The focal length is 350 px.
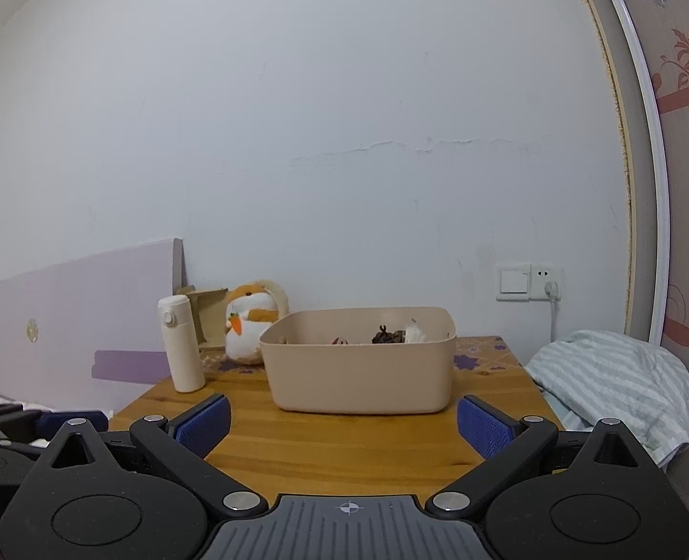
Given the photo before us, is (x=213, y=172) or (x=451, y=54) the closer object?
(x=451, y=54)

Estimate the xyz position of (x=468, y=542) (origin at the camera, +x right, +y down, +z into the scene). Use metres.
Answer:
(0.020, 0.041, 0.042)

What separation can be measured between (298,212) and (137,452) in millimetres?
788

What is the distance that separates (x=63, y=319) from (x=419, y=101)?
1252mm

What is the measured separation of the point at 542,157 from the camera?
0.713m

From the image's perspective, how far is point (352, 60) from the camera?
74.8 centimetres

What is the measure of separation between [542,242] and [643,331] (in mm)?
404

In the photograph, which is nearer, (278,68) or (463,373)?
(463,373)

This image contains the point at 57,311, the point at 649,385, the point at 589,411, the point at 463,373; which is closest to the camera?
the point at 649,385

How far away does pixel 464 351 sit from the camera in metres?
0.719

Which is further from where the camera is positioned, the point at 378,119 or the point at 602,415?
the point at 378,119

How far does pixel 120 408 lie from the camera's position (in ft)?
2.860

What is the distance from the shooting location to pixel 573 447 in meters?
0.073

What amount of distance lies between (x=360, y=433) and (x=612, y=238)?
77.7 cm

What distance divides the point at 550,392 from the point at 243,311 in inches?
24.36

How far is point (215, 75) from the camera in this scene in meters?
0.805

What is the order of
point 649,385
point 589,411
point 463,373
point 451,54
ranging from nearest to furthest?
point 649,385 → point 589,411 → point 463,373 → point 451,54

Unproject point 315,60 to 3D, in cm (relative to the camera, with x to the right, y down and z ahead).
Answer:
(-7.3, -55.1, 76.1)

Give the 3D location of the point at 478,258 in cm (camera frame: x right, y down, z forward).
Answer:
(30.7, -5.4, 78.1)

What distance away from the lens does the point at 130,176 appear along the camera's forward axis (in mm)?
891

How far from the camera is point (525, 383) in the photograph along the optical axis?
21.31 inches

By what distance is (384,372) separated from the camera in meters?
0.469

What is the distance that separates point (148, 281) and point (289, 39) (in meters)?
0.739
